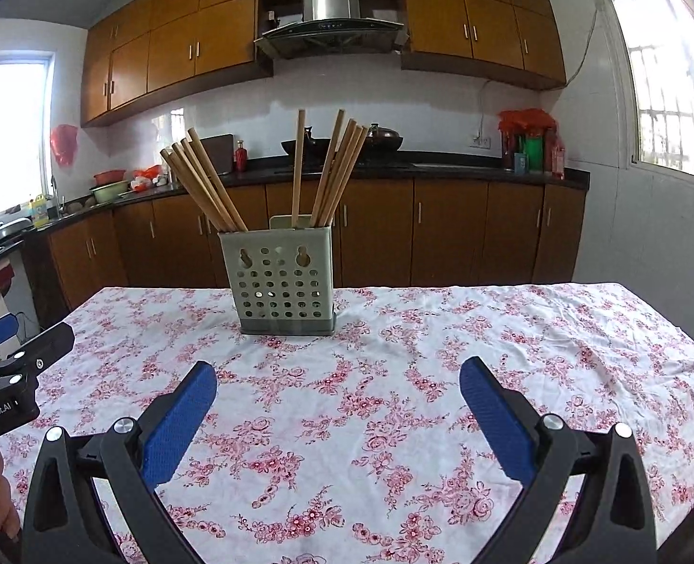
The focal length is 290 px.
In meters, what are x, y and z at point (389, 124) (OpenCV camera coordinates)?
(0.290, -1.047, 1.751)

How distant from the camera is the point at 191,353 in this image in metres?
0.33

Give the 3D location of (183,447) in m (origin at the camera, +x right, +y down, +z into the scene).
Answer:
(-0.055, 0.056, 0.076)

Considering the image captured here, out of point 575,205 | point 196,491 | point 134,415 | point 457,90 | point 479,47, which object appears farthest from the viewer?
point 457,90

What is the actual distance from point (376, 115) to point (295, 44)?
2.351 ft

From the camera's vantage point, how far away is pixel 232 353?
337 mm

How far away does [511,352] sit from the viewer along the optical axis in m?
0.32

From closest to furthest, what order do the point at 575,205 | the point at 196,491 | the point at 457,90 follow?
the point at 196,491
the point at 575,205
the point at 457,90

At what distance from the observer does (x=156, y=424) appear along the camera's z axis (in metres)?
0.07

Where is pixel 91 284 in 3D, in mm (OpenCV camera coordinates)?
(-1550, 21, 1277)

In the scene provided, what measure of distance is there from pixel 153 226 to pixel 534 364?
189.1cm

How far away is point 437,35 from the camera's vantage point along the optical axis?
118.0 cm

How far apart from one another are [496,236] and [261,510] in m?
1.63

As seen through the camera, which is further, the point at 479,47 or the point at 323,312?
the point at 479,47

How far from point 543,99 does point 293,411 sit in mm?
2499

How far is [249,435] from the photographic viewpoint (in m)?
0.23

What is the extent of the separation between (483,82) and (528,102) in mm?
398

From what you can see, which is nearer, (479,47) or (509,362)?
(509,362)

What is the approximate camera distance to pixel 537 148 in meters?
1.52

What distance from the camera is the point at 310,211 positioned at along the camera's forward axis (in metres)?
1.45

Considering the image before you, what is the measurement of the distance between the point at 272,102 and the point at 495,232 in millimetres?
1648

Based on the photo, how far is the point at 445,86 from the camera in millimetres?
1610

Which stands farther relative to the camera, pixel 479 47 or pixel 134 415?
pixel 479 47
